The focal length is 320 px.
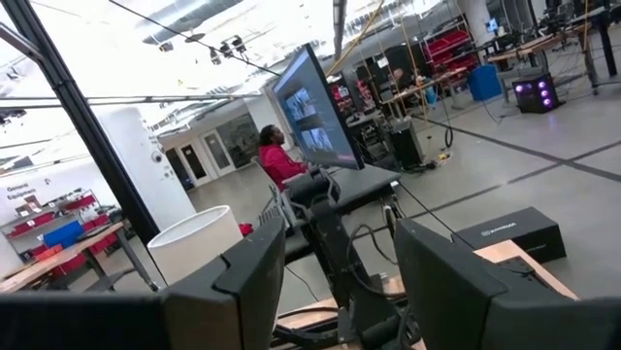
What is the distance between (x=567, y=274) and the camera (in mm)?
1710

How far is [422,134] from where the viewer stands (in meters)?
5.307

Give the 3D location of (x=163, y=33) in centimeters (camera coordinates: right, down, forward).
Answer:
(-171.8, -165.7, 364.9)

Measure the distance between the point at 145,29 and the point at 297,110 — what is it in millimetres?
3141

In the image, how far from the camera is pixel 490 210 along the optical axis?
8.536ft

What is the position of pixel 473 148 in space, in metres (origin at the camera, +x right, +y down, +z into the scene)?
(2.121, -0.359, 4.093)

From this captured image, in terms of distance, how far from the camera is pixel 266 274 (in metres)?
0.079

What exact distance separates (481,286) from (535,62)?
5.816 metres

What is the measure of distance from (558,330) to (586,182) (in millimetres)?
3173

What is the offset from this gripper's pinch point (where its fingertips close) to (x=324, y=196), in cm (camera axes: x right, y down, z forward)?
(1.3, 1.8, 43.6)

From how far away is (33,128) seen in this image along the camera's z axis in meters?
4.102

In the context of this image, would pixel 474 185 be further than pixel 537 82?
No

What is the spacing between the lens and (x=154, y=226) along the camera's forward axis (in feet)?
2.308

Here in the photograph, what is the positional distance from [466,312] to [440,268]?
11 mm

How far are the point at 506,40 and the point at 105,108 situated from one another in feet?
19.222

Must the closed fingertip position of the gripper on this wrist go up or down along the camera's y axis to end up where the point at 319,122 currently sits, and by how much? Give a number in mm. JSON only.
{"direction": "up", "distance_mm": 213}

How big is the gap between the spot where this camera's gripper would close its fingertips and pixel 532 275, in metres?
0.734

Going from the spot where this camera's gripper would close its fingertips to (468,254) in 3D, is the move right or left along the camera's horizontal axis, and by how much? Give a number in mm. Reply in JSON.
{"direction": "right", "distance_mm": 27}

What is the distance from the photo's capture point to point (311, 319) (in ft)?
2.700

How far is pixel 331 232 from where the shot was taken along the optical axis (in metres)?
0.476

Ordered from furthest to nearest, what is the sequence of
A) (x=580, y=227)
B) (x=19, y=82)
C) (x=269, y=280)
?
(x=19, y=82), (x=580, y=227), (x=269, y=280)

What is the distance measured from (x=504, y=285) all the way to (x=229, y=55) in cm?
524.9

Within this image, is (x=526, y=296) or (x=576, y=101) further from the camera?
(x=576, y=101)

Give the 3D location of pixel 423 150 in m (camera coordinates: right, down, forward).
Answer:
(1.687, -0.382, 4.698)

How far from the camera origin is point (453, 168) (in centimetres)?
374.3

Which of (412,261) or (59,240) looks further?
(59,240)

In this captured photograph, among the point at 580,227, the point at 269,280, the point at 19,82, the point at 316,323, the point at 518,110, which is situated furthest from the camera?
the point at 518,110
